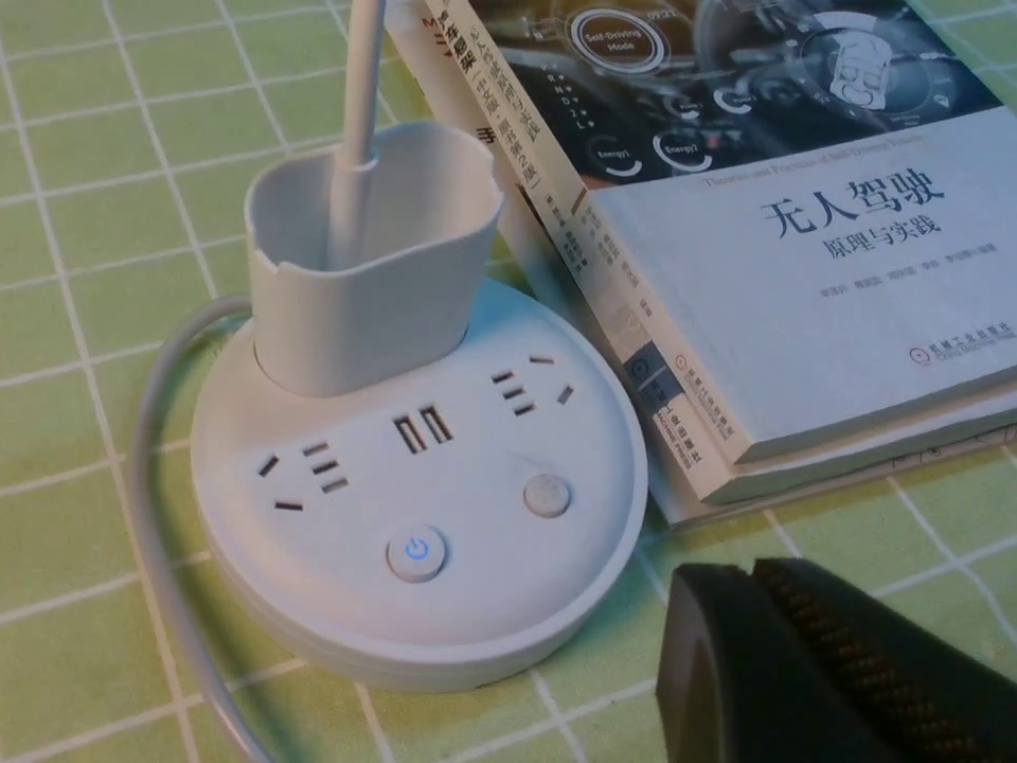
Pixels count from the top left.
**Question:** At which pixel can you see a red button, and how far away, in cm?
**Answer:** This photo doesn't show any red button.

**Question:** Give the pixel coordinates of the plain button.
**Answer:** (545,494)

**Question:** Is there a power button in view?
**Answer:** Yes

